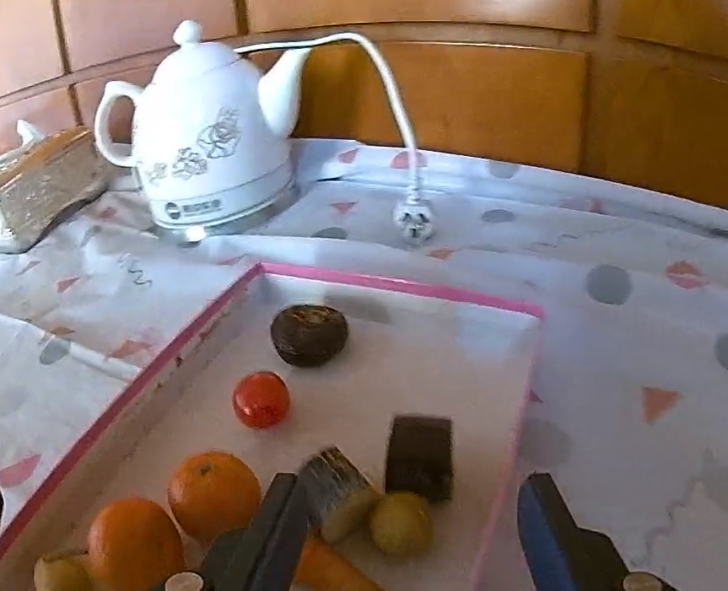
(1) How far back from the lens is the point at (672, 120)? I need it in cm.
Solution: 39 cm
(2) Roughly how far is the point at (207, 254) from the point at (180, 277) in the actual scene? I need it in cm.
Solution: 4 cm
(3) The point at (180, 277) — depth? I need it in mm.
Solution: 389 mm
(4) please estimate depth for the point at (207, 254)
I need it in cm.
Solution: 42 cm
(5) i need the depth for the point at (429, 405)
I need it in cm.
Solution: 26 cm
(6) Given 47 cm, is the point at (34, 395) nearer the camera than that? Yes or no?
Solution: Yes
